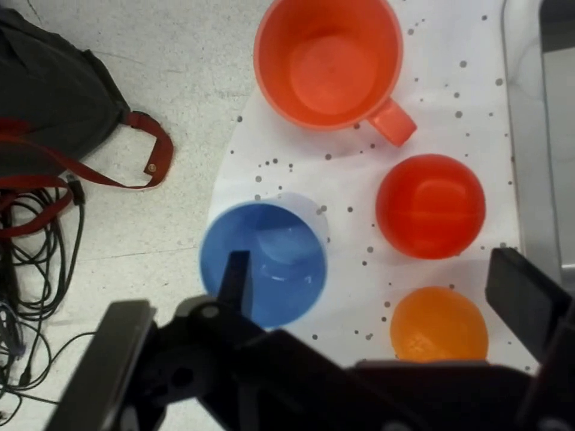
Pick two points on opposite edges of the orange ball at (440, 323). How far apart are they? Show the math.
Actual span ~ 4.0 cm
Opposite edges: (391, 325), (485, 322)
Apparent span = sqrt((485 - 391)**2 + (325 - 322)**2) = 94 px
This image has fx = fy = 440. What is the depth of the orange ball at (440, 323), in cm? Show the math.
Depth = focal length * actual span / apparent span = 440 * 4.0 / 94 = 18.7 cm
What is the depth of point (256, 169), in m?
0.22
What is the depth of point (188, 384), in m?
0.10
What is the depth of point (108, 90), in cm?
76.9
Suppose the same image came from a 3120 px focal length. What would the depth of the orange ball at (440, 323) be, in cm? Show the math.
Depth = focal length * actual span / apparent span = 3120 * 4.0 / 94 = 132.8 cm
